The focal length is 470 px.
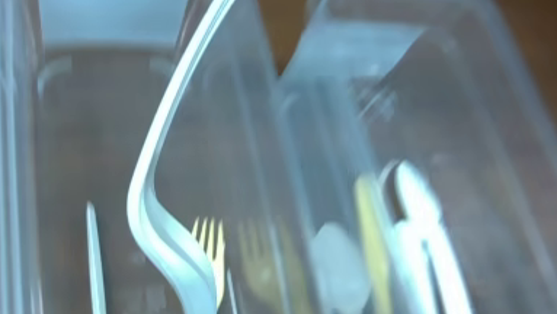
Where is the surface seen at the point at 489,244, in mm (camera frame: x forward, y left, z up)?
(380, -158, -68)

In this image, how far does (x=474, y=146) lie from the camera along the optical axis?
41.9 cm

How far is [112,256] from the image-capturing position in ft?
0.871

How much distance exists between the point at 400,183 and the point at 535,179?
0.139m

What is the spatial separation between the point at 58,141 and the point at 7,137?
0.030m

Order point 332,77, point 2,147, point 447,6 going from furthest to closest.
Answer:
point 332,77 → point 447,6 → point 2,147

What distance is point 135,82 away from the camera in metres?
0.321

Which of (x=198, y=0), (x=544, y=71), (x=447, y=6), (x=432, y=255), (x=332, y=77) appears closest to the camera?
(x=198, y=0)

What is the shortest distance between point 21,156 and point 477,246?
1.082 feet

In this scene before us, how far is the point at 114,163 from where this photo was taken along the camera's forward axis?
0.954ft

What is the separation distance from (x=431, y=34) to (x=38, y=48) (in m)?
0.263

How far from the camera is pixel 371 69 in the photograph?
1.245ft

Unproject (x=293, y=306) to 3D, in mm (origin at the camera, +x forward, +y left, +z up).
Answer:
(293, -9, -93)

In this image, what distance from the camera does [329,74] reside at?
374 millimetres

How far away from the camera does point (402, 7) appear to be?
0.314 m

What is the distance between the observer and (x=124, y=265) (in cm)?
26.6

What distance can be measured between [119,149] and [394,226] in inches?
7.83

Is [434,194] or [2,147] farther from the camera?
[434,194]

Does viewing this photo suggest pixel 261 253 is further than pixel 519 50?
No

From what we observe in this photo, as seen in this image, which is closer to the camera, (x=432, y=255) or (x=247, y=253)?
(x=247, y=253)

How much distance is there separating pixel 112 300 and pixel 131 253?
3.0 centimetres

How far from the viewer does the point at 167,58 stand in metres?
0.333

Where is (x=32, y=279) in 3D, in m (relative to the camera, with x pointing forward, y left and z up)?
(0.243, 0.137, -0.068)
